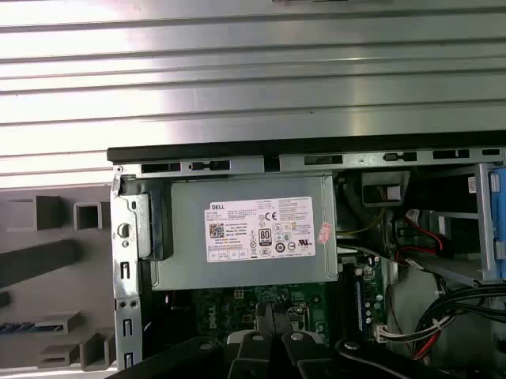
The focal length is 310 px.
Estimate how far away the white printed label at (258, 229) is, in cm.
22.3
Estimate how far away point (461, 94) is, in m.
0.390
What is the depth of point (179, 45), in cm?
38.3
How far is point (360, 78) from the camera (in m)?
0.389
